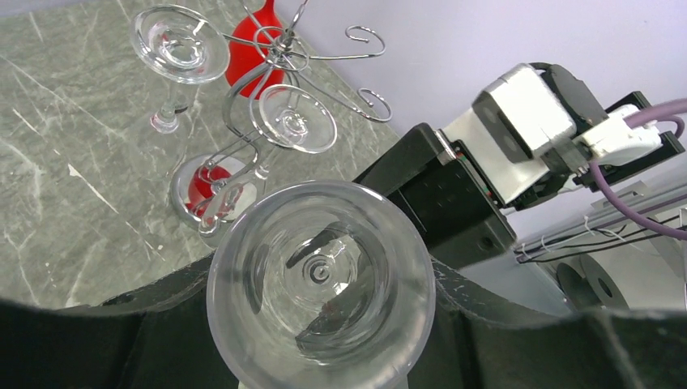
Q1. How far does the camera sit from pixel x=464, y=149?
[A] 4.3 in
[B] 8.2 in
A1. B

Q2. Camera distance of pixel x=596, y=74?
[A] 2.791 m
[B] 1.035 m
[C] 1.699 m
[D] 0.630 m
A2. D

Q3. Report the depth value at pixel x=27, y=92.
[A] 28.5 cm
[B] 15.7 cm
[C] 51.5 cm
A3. C

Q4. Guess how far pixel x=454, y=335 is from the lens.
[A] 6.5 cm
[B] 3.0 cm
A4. A

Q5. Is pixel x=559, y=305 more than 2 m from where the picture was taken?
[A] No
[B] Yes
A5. A

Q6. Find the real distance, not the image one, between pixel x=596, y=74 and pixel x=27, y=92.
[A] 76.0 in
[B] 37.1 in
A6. B

